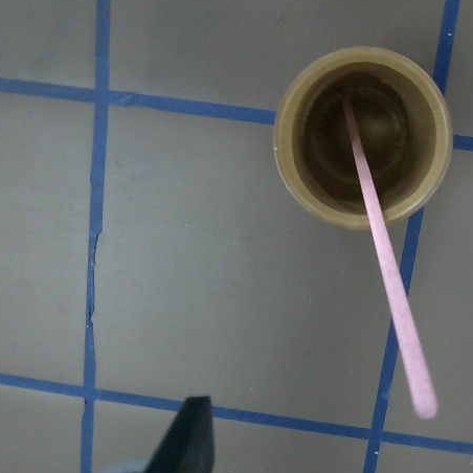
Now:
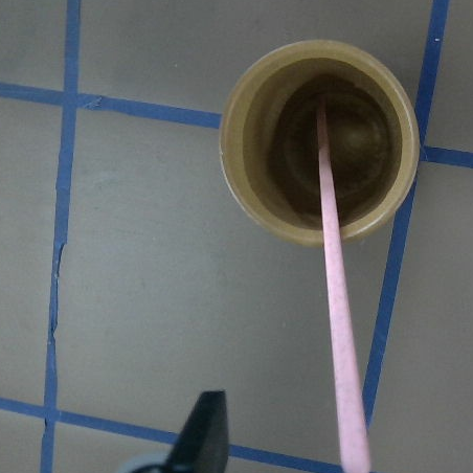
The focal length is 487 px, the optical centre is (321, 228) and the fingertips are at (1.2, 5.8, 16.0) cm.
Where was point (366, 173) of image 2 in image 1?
[387, 160]
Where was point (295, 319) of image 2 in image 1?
[320, 296]
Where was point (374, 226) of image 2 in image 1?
[411, 210]
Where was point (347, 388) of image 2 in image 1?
[412, 347]
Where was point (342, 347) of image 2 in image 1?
[402, 313]
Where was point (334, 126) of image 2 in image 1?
[357, 117]
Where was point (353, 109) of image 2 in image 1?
[373, 101]
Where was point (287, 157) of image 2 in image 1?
[313, 147]
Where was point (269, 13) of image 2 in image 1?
[292, 11]
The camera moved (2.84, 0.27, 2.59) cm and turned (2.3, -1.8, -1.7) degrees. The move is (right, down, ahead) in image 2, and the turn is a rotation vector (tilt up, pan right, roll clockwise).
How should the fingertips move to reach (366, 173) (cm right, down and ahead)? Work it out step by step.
Same point in image 1: (387, 160)
Lens distortion: small
Corrected for the turn = (387, 160) rotated by (-2.3, 1.8, 1.7) degrees = (404, 182)
Parallax in x = 404 − 366 = 38 px
Pixels from centre = 404 − 321 = 83 px
Depth = (focal length × move right − pixels from centre × move ahead) / parallax = (487 × 2.84 − 83 × 2.59) / 38 = (1383.08 − 214.97) / 38 = 1168.11 / 38 = 30.7 cm
Right of the camera = (x − centre x) × depth / focal length = (366 − 321) × 30.7 / 487 = 2.8 cm
Down from the camera = (y − centre y) × depth / focal length = (173 − 228) × 30.7 / 487 = -3.5 cm
From the fingertips = (right, down, depth) − fingertips = (2.8, -3.5, 30.7) − (1.2, 5.8, 16.0) = (1.6, -9.3, 14.7) cm
Would closing now pinch that exact spot? no
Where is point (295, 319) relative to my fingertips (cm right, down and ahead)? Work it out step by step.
Same point in image 1: (320, 296)
Lens distortion: small
Corrected for the turn = (320, 296) rotated by (-2.3, 1.8, 1.7) degrees = (333, 316)
Parallax in x = 333 − 295 = 38 px
Pixels from centre = 333 − 321 = 12 px
Depth = (focal length × move right − pixels from centre × move ahead) / parallax = (487 × 2.84 − 12 × 2.59) / 38 = (1383.08 − 31.08) / 38 = 1352 / 38 = 35.6 cm
Right of the camera = (x − centre x) × depth / focal length = (295 − 321) × 35.6 / 487 = -1.9 cm
Down from the camera = (y − centre y) × depth / focal length = (319 − 228) × 35.6 / 487 = 6.7 cm
From the fingertips = (right, down, depth) − fingertips = (-1.9, 6.7, 35.6) − (1.2, 5.8, 16.0) = (-3.1, 0.9, 19.6) cm
Would closing now pinch that exact spot? no
